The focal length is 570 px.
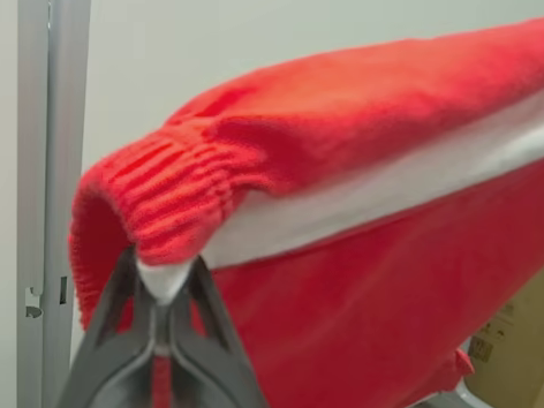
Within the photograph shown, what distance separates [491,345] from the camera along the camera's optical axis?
4.289ft

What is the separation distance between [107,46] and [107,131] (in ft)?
0.272

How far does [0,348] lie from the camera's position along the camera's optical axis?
1.711 ft

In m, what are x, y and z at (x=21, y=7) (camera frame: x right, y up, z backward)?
(-0.211, 0.169, -0.452)

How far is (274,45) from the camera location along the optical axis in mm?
687

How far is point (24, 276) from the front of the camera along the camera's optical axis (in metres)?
0.524

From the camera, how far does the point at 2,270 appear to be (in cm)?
50.1

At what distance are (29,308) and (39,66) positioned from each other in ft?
0.797

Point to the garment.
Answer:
[422, 183]

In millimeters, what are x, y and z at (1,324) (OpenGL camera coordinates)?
(-268, -120, -516)

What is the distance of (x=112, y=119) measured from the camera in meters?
0.554

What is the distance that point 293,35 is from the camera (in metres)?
0.704

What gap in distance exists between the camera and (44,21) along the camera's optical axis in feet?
1.549

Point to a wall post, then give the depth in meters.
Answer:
(60, 126), 0.510 meters
